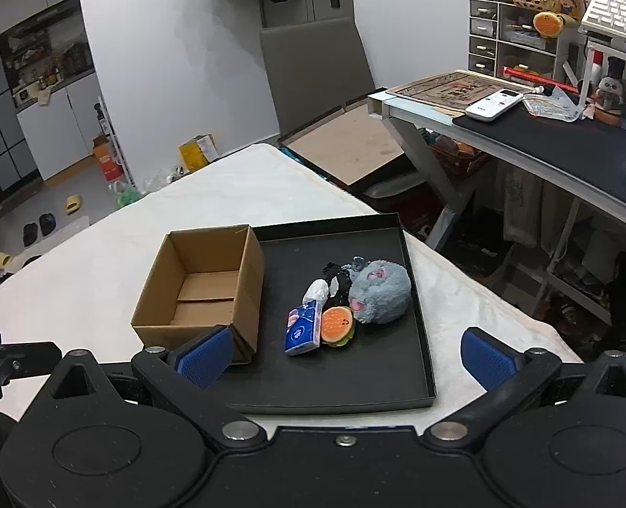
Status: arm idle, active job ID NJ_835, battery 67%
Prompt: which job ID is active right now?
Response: NJ_835

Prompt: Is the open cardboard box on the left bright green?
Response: No, the open cardboard box is brown.

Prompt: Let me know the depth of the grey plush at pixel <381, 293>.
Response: about 44.0cm

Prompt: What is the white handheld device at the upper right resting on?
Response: It's resting on the desk, at the edge of the black mat.

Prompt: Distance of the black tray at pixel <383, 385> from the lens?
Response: about 41.1cm

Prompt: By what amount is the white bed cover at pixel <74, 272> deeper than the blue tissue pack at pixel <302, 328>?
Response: about 22.9cm

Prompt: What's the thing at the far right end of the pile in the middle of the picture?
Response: It's a fluffy grey-blue ball-like item with some pink on it.

